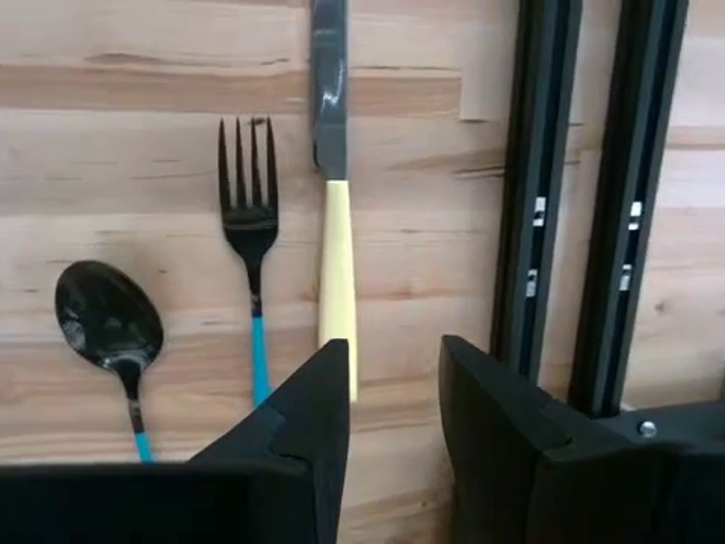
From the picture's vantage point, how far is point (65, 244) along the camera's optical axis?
20.3 centimetres

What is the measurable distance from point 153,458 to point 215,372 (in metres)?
0.06

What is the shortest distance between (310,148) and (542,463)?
0.18 metres

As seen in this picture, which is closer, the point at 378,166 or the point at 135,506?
the point at 135,506

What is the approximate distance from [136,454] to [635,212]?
274mm

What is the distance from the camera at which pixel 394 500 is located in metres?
0.28

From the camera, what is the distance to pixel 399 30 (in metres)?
0.21

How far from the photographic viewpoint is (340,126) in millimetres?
214

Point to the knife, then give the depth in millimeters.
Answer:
(333, 269), 229 millimeters

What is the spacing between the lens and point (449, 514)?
0.29m

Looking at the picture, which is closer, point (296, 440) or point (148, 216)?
point (296, 440)

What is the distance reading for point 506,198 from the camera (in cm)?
24.1

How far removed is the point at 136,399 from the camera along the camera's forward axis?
22.3 cm

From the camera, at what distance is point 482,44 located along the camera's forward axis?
220 millimetres

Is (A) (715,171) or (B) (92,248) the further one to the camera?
(A) (715,171)

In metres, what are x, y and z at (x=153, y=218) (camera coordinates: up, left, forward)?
(0.023, 0.091, 0.208)

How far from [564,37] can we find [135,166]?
196 millimetres

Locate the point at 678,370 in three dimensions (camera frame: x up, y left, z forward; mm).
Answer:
(-59, -187, 294)
